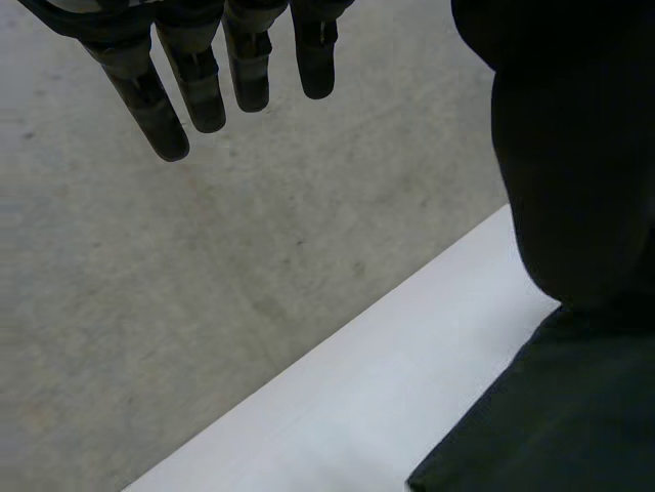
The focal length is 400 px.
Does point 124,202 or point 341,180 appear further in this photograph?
point 341,180

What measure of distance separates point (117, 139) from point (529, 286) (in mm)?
607

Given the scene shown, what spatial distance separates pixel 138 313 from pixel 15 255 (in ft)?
0.561

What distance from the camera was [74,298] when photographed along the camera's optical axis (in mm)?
553

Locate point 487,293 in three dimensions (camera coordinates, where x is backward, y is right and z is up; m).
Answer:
(-0.540, 0.214, -0.059)

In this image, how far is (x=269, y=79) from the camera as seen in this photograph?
0.698 m

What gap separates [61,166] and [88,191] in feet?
0.153

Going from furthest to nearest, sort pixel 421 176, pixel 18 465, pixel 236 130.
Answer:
pixel 421 176 > pixel 236 130 > pixel 18 465

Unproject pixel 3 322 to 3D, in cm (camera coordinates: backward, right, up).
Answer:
(-51.8, -42.3, -9.5)

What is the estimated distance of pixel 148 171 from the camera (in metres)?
0.605

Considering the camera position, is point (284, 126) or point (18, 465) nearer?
point (18, 465)

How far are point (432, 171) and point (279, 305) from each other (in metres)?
0.422

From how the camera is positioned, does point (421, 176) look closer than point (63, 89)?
No

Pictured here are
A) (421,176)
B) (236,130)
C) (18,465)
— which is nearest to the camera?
(18,465)

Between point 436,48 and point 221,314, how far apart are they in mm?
707

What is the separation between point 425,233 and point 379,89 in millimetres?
299

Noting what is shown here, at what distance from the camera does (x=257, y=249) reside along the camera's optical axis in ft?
2.187

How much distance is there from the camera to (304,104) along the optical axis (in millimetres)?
722

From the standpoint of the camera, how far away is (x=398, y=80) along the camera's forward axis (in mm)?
814

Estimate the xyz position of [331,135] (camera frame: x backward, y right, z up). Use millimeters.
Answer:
(-740, 5, 209)

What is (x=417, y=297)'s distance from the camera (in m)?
0.663

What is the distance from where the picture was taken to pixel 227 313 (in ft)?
2.097

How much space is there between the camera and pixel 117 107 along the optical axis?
0.593 meters
